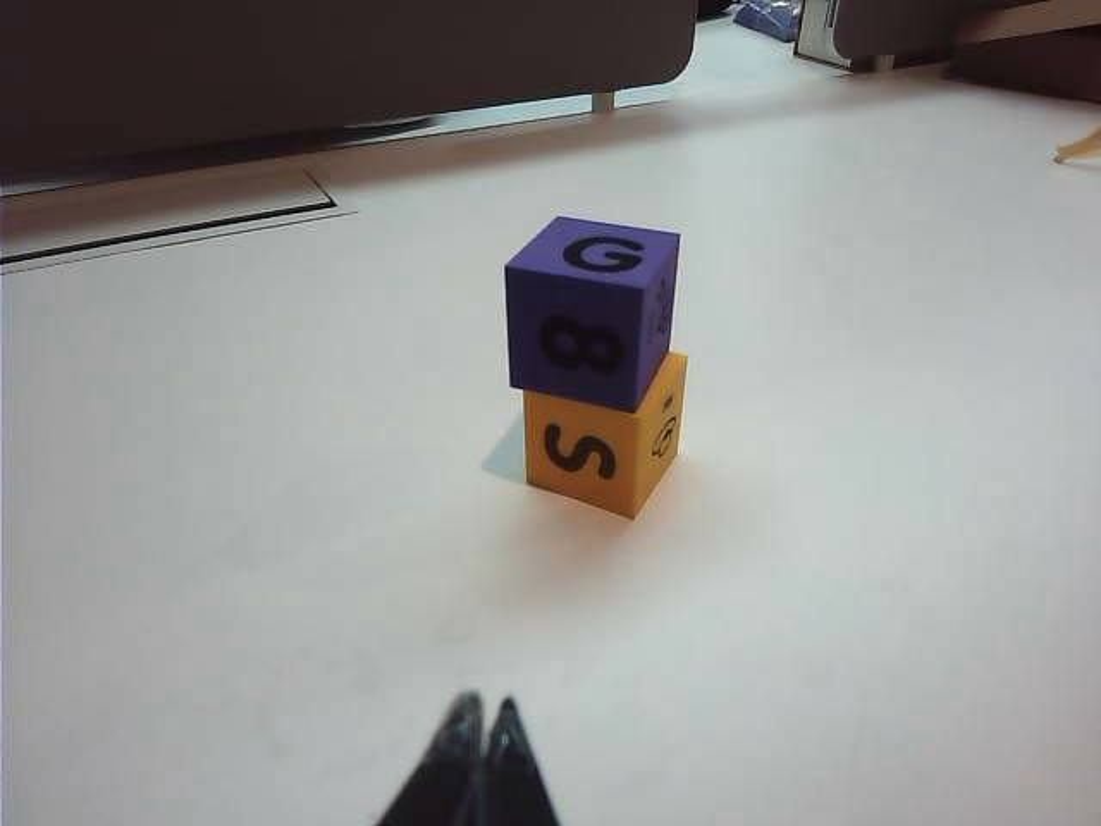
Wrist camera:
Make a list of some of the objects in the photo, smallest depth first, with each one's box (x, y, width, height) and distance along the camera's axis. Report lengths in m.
purple cube: [506, 217, 174, 194], 0.269 m
orange cube: [523, 353, 165, 165], 0.303 m

